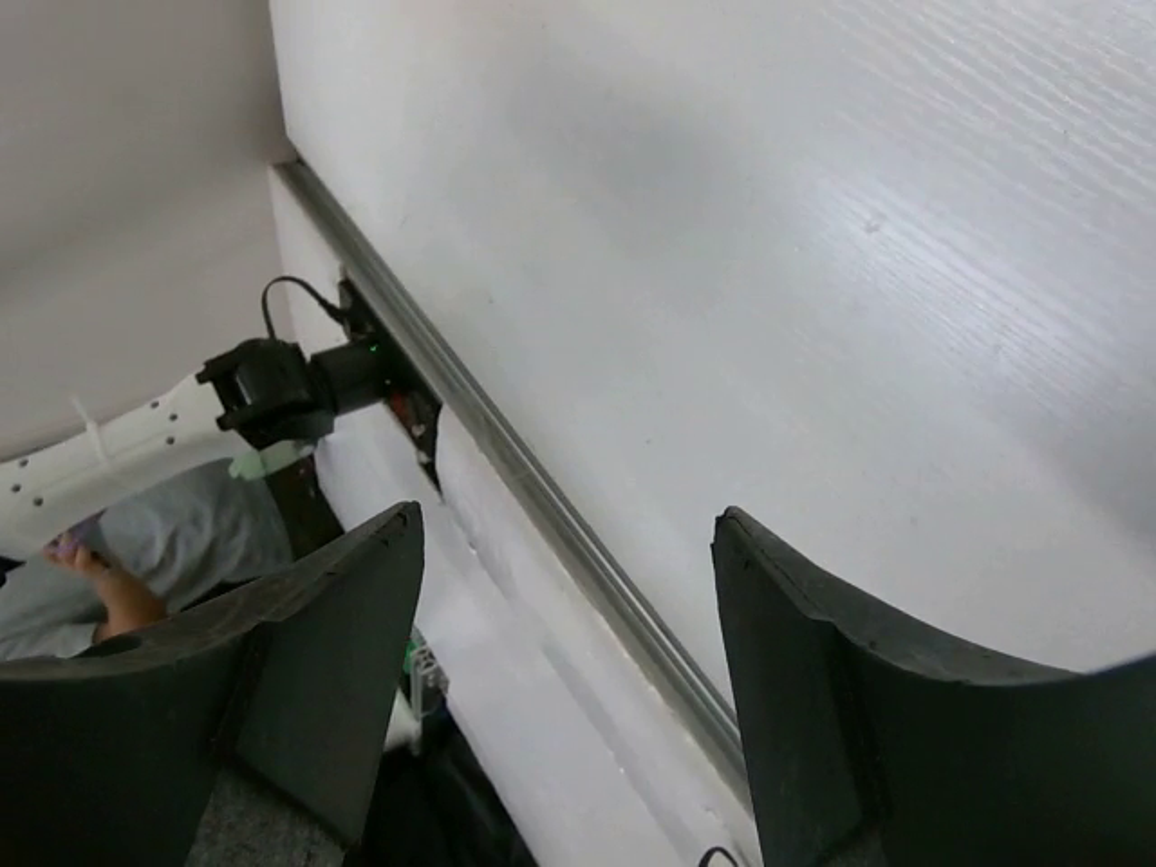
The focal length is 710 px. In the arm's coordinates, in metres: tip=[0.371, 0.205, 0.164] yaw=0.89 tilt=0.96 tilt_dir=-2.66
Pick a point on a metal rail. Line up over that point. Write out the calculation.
Metal rail: pixel (580, 550)
Going straight down, the gripper lands at: (948, 345)
Offset right in the image ≈ -0.211 m
Offset up in the image ≈ -0.233 m
Image right, in the arm's axes = (cos(yaw), sin(yaw)) = (cos(0.89), sin(0.89)) = (0.629, 0.777)
Image up, in the arm's axes = (-sin(yaw), cos(yaw)) = (-0.777, 0.629)
Move = offset right × image right + offset up × image up = -0.211 × (0.629, 0.777) + (-0.233) × (-0.777, 0.629) = (0.048, -0.311) m
New position = tip + move = (0.371, 0.205) + (0.048, -0.311) = (0.419, -0.106) m
Distance to move = √(0.048² + (-0.311)²) = 0.315 m
Lined up to begin with (within 0.02 m)? 0.315 ≥ 0.02, so no
